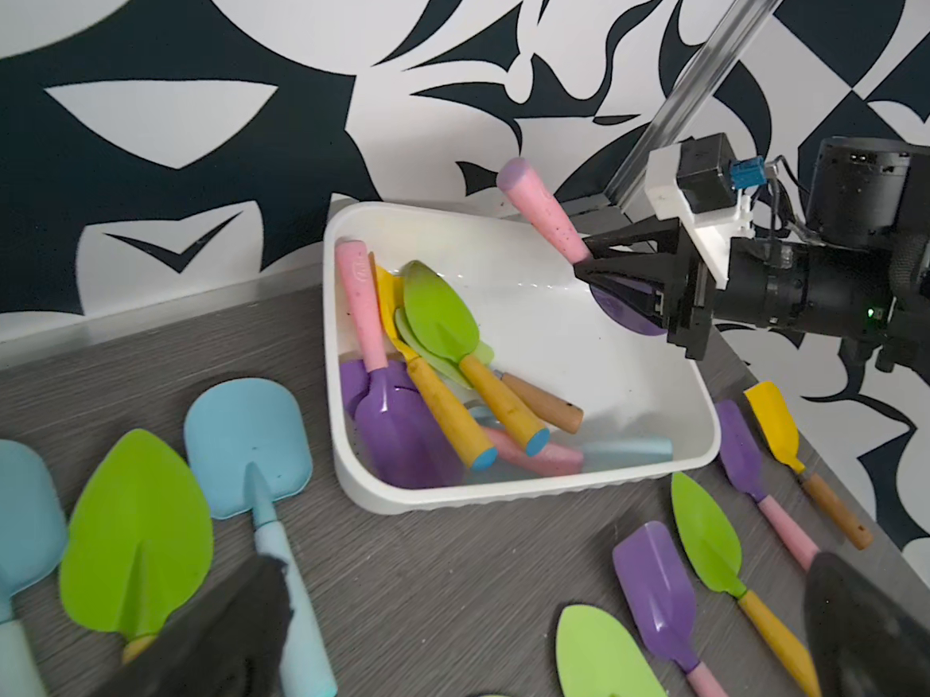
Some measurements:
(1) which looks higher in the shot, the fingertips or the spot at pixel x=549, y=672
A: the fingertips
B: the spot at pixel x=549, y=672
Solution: A
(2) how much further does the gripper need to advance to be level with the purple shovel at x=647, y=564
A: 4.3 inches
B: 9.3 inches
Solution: B
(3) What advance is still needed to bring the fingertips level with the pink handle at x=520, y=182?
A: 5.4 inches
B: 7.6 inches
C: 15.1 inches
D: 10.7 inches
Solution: D
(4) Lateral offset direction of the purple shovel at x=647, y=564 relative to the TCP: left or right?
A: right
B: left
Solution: A
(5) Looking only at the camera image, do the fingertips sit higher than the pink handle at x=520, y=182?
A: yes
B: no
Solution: B
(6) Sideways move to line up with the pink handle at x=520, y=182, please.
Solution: 0.3 inches to the left
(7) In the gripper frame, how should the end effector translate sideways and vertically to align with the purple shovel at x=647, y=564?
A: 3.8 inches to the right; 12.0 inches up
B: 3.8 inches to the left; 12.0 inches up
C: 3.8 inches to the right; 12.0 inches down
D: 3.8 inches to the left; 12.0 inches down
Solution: C
